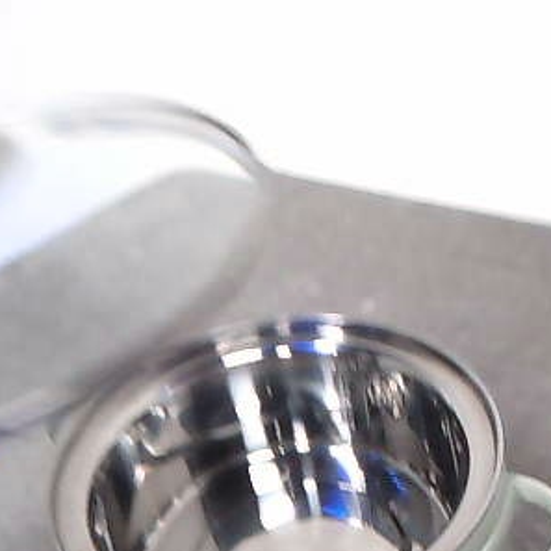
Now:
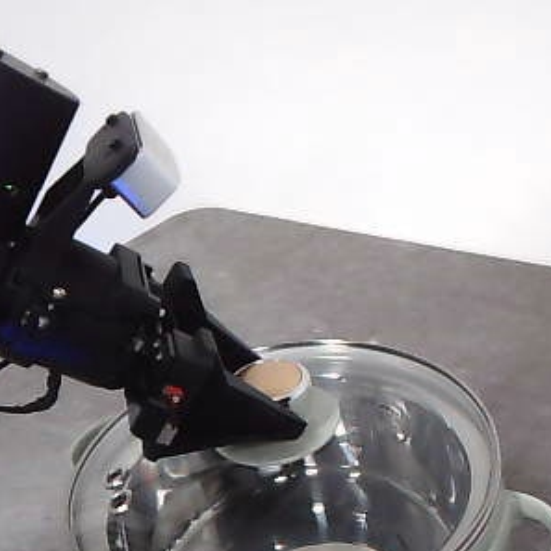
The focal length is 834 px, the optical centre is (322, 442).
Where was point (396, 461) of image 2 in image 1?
[391, 437]
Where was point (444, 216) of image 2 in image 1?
[446, 172]
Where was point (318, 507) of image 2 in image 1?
[308, 483]
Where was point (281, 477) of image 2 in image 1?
[268, 452]
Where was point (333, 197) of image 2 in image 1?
[329, 150]
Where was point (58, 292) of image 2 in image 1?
moved
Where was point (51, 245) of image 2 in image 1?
moved
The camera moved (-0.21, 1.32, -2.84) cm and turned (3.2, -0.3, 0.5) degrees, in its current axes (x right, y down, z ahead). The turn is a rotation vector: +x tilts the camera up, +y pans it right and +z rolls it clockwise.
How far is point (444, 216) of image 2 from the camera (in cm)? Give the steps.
In image 1: (446, 172)
Lens distortion: small
Without the rotation = (446, 172) rotated by (-3.2, 0.3, -0.5) degrees = (446, 221)
Shift in y = 221 - 216 = 5 px, too small to triangulate
Estimated depth ≈ 93.3 cm
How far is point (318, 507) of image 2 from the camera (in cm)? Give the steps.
In image 1: (308, 483)
Lens distortion: small
Without the rotation = (308, 483) rotated by (-3.2, 0.3, -0.5) degrees = (313, 530)
Shift in y = 530 - 507 = 23 px
Pixels from centre = 530 - 442 = 88 px
Depth = (focal length · move down - pixels from centre · move ahead) / shift = (834 · 1.32 - 88 · (-2.84)) / 23 = (1100.88 - (-249.92)) / 23 = 1350.8 / 23 = 58.7 cm
